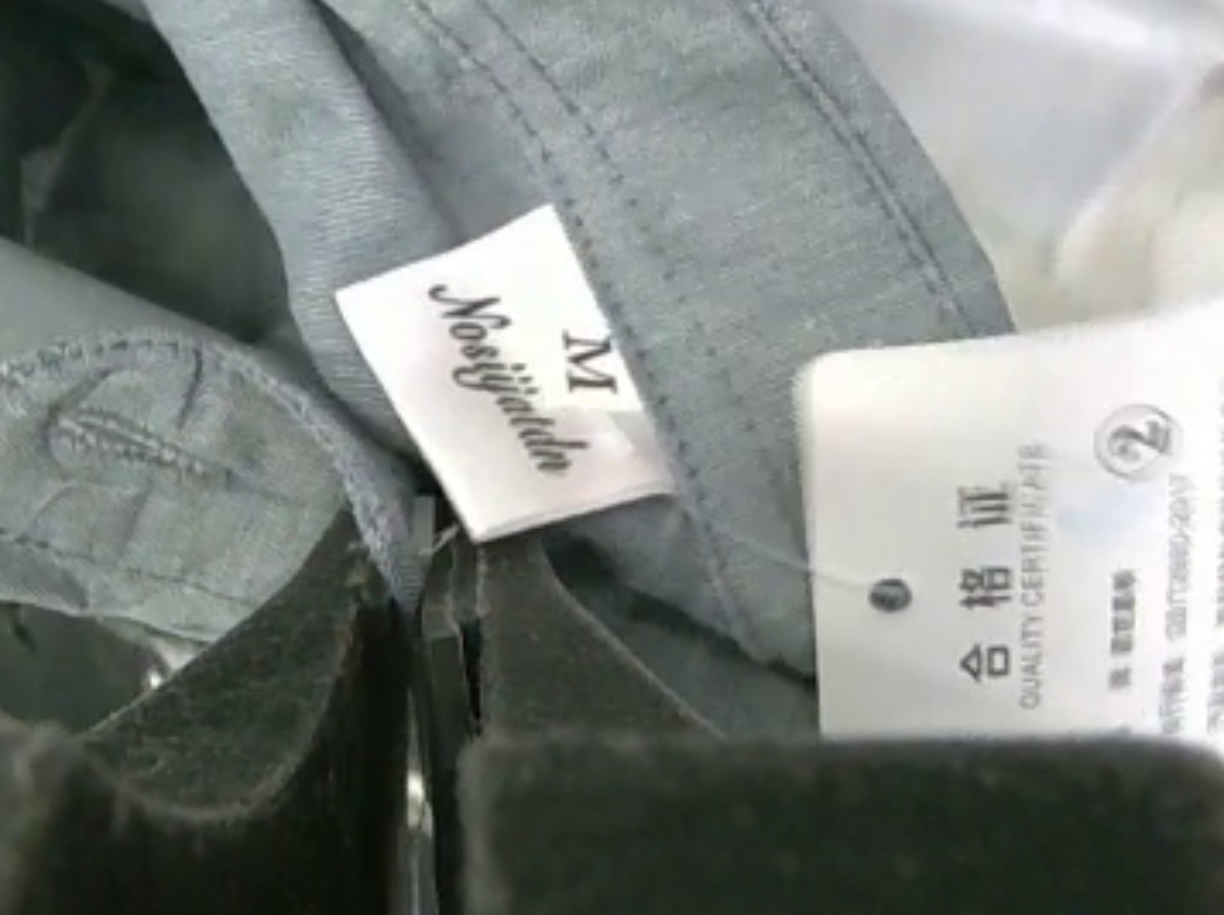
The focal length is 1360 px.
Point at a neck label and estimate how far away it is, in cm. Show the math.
Pixel: (505, 368)
Edge pixels: (445, 255), (562, 518)
Span in the image = sqrt((562 - 445)**2 + (518 - 255)**2) = 288 px
Actual span ~ 2.7 cm
Distance = focal length * actual span / span in the image = 1360 * 2.7 / 288 = 12.8 cm
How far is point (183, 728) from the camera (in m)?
0.078
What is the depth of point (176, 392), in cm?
14.3
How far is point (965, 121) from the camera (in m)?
0.345
